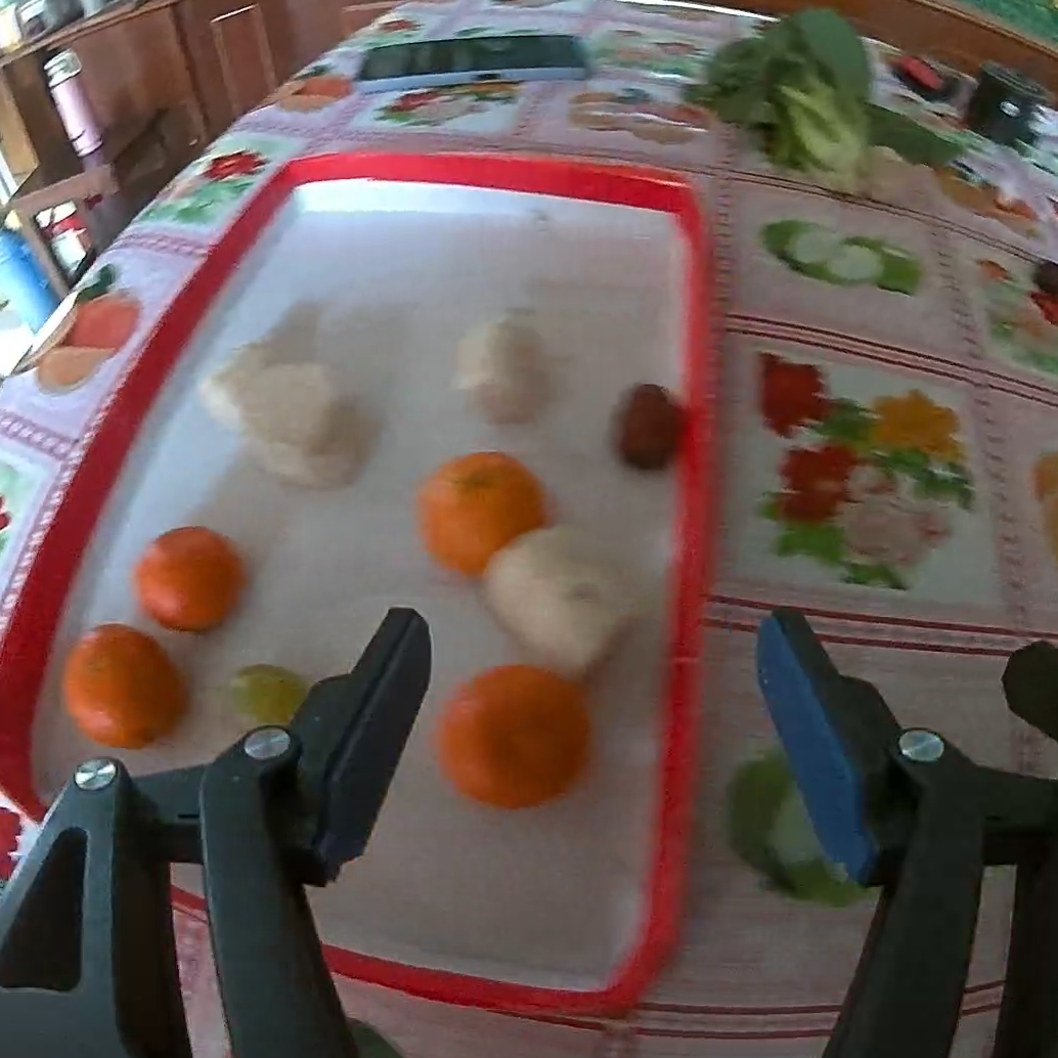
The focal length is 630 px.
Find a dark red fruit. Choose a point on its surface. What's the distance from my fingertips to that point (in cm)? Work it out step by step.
Where the fingertips would meet: at (590, 618), depth ≈ 13.1 cm
Dark red fruit: at (649, 428), depth ≈ 19.8 cm
Forward = object depth - fingertip depth = 19.8 - 13.1 = 6.7 cm
Right of the fingertips ≈ 1.8 cm
Down from the fingertips ≈ -4.3 cm
Straight-line distance = √(forward² + right² + down²) = √(6.7² + 1.8² + (-4.3)²) = 8.2 cm
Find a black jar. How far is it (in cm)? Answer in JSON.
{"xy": [1007, 103], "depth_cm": 37.5}
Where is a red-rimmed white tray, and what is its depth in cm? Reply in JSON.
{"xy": [601, 296], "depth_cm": 25.1}
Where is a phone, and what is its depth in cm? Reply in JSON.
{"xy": [472, 57], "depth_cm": 37.7}
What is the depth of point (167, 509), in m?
0.185
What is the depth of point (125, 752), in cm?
13.7
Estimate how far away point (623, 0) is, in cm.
48.3
